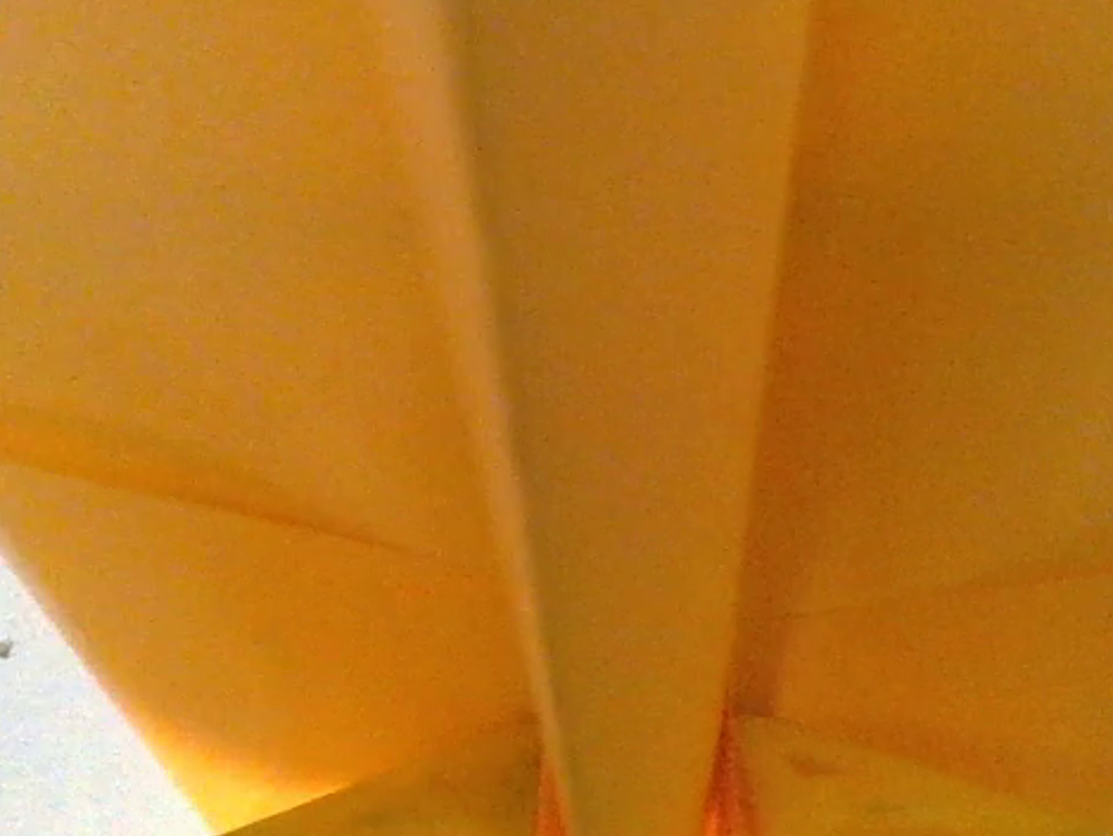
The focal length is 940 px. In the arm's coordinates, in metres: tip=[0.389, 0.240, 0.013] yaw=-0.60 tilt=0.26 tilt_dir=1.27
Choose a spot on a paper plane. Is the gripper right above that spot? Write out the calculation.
Paper plane: pixel (649, 319)
Spot straight below the gripper: (644, 769)
Offset right in the picture ≈ 0.002 m
Offset up in the picture ≈ 0.045 m
Picture right, in the arm's axes = (cos(yaw), sin(yaw)) = (cos(-0.60), sin(-0.60)) = (0.825, -0.565)
Picture up, in the arm's axes = (-sin(yaw), cos(yaw)) = (0.565, 0.825)
Move = offset right * picture right + offset up * picture up = 0.002 * (0.825, -0.565) + 0.045 * (0.565, 0.825) = (0.027, 0.036) m
New position = tip + move = (0.389, 0.240) + (0.027, 0.036) = (0.416, 0.276) m
Distance to move = sqrt(0.027^2 + 0.036^2) = 0.045 m
Lined up (within 0.02 m)? 0.045 >= 0.02, so no
